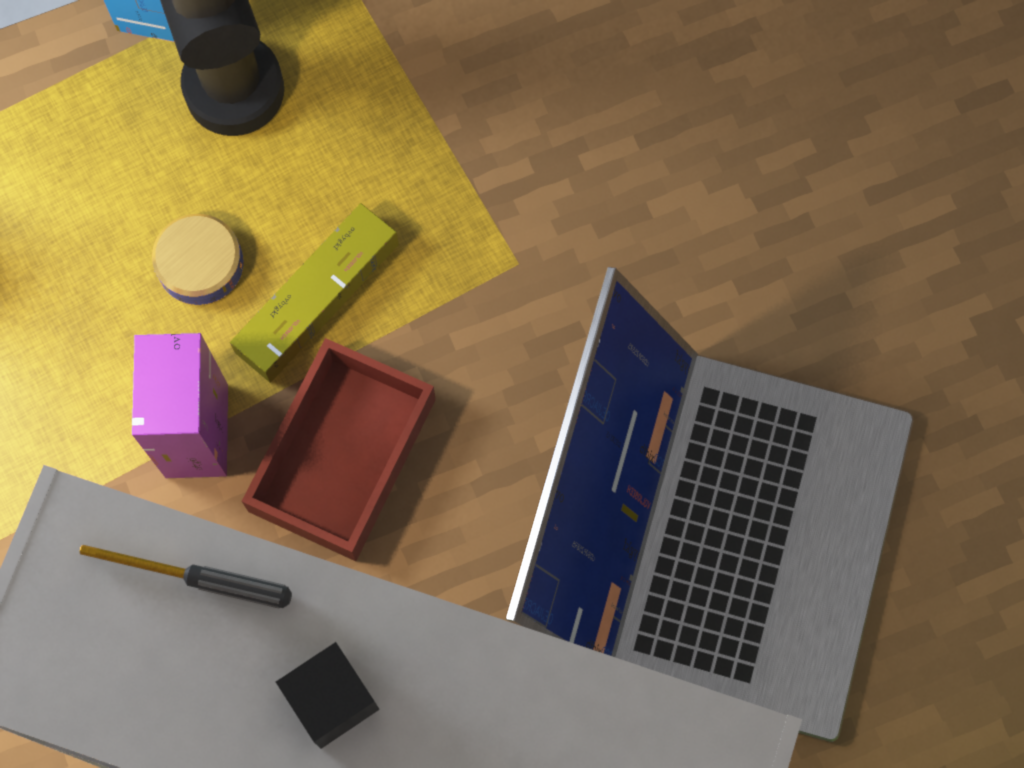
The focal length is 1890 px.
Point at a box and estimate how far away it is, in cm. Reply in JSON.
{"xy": [180, 405], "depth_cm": 164.9}
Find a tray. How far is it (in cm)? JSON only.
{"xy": [339, 449], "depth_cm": 180.4}
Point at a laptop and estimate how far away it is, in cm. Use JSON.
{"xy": [712, 518], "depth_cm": 177.4}
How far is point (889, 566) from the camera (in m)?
1.77
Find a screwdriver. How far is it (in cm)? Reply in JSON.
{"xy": [206, 578], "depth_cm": 110.5}
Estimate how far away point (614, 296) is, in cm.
166.2
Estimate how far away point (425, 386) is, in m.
1.77
